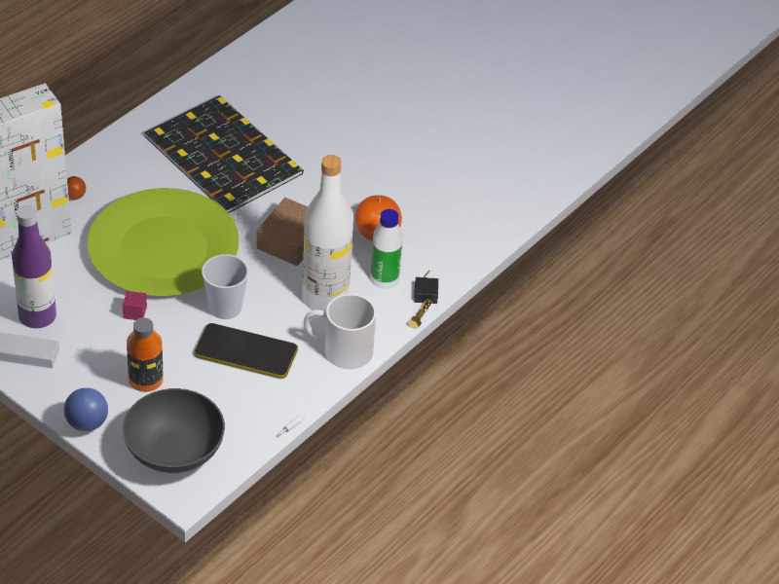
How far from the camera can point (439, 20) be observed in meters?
3.833

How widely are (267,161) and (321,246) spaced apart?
1.248 feet

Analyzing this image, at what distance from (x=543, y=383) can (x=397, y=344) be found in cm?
81.5

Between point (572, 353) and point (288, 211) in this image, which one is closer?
point (288, 211)

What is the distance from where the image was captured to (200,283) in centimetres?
332.0

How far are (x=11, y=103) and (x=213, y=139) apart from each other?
0.471 m

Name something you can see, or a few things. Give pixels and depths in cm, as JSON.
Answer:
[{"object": "plate", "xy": [160, 240], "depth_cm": 340.0}, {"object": "ball", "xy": [76, 188], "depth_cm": 343.2}]

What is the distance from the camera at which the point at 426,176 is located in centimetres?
354.4

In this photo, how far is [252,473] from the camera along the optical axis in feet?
10.123

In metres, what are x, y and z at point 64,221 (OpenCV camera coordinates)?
(-0.533, -0.116, 3.375)

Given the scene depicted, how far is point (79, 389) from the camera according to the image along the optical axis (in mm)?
3098

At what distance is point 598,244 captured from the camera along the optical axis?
4301mm

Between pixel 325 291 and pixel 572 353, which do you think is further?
pixel 572 353

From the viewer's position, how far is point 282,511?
378.6 cm

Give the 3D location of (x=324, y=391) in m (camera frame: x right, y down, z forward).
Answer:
(-0.101, 0.155, 3.201)

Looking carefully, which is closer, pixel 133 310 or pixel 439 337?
pixel 133 310

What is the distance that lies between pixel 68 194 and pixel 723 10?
1.312 meters

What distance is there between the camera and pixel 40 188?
10.805 ft
